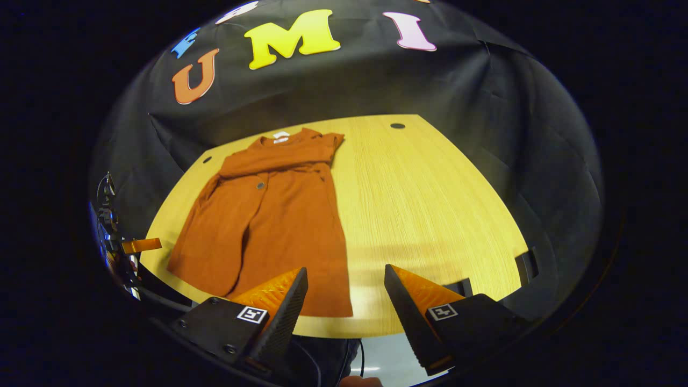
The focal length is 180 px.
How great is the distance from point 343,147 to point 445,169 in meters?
0.31

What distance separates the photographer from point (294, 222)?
325 millimetres

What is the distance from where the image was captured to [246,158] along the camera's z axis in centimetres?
48.4

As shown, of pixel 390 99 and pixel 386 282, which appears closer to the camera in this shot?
pixel 386 282

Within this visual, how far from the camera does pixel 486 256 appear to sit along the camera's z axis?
8.60 inches

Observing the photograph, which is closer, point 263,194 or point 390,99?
point 263,194

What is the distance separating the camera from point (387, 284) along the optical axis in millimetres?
131

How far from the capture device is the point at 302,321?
7.43 inches

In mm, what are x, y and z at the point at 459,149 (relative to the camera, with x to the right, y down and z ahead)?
(685, -324, 827)

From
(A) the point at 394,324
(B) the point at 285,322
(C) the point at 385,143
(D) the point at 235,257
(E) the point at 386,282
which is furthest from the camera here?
(C) the point at 385,143

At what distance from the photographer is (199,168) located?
587 mm

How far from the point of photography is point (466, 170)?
386 mm

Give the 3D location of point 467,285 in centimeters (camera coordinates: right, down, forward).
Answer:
(19.1, 15.5, 18.4)

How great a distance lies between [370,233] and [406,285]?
0.19 m

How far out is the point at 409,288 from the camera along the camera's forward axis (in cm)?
9.9

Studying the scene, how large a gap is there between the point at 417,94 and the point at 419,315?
0.85 meters

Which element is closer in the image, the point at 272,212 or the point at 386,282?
the point at 386,282

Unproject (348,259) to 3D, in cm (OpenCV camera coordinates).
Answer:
(0.6, 11.4, 26.3)

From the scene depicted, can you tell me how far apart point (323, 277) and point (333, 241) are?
73 millimetres

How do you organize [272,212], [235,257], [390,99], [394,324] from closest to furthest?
[394,324]
[235,257]
[272,212]
[390,99]

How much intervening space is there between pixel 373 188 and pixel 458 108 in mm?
748

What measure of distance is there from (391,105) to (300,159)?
0.52 meters

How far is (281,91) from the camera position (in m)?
0.55
